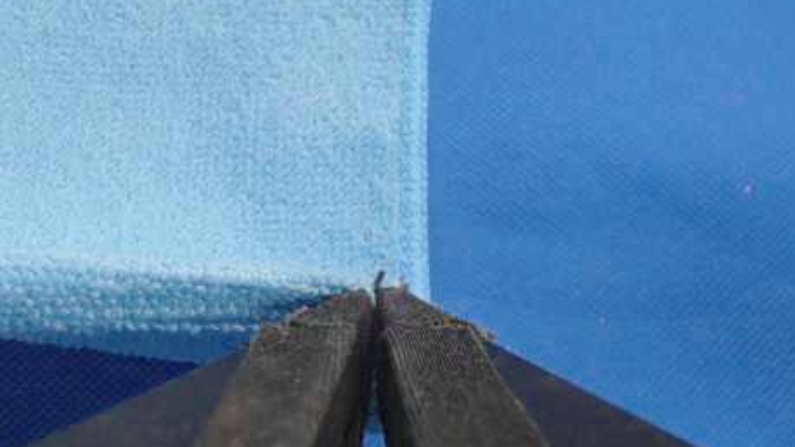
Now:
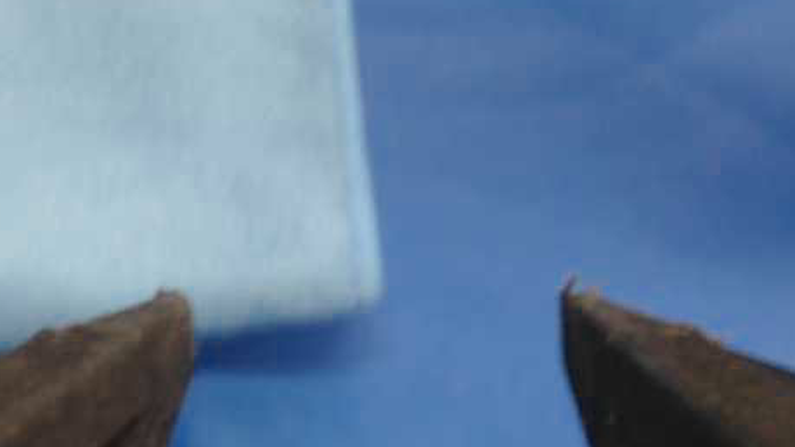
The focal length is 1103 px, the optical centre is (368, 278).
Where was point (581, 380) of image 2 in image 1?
on the gripper
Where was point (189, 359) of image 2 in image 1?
on the gripper
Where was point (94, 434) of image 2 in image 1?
on the gripper
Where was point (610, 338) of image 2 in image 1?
on the gripper
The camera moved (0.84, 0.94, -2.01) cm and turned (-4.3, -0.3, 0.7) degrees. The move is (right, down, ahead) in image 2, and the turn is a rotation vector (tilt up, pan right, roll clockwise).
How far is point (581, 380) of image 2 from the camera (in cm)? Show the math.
Same point in image 1: it moves with the camera, so can't triangulate
Depth ≈ 15.4 cm
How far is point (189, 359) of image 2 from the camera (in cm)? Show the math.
Same point in image 1: it moves with the camera, so can't triangulate
Depth ≈ 16.3 cm
